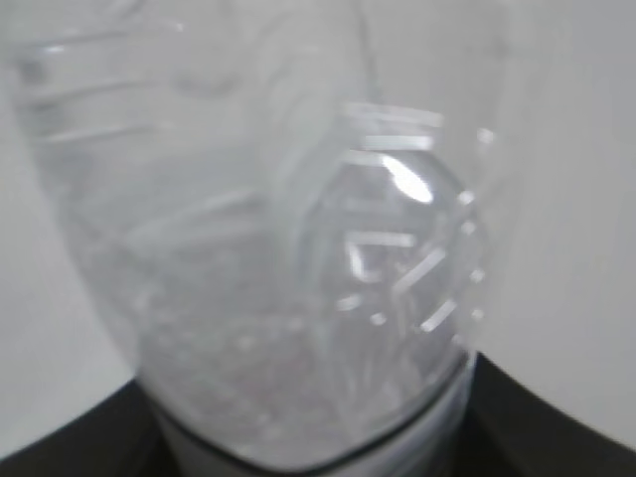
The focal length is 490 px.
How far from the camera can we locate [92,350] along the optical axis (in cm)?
30.6

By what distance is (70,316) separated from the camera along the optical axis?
30.4cm

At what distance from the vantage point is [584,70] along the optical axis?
1.077ft

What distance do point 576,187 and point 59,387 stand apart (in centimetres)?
32.9

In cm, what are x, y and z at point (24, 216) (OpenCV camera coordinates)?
(-16.9, -0.3, 28.1)

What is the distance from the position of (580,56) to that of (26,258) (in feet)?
1.22

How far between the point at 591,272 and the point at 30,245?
31.6 cm

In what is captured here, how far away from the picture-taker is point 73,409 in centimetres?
29.2

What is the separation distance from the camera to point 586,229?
280mm

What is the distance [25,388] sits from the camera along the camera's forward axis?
26.8cm

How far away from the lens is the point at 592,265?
0.889 ft

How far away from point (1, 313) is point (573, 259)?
1.018 ft

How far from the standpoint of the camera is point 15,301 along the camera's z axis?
26.8 centimetres

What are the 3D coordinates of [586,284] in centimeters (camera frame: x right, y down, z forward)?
(14.4, 3.5, 26.6)

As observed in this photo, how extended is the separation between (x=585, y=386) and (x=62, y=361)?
290mm

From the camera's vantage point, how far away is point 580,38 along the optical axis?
336 millimetres

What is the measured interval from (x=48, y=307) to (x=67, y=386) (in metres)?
0.05

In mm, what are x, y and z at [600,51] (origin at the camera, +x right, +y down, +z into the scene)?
(190, -115, 334)
